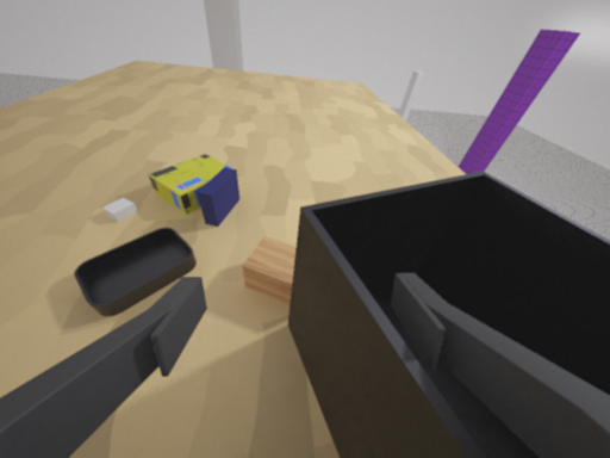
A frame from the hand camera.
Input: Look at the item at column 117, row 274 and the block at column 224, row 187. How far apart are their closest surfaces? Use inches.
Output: 1.6
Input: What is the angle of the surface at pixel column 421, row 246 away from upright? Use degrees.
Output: 0
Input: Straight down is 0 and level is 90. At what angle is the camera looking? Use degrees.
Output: 47
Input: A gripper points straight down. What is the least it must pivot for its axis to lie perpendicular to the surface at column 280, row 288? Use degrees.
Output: 90
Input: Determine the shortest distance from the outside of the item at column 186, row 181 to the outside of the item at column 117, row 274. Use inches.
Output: 1.8
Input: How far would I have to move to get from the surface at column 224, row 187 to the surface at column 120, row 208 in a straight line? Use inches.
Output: 5.6
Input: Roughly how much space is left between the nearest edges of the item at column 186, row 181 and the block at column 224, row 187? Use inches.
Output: 0.3
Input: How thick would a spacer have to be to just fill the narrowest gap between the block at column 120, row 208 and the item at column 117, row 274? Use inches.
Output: 2.7
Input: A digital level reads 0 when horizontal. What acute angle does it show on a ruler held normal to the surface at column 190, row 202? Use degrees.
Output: 1
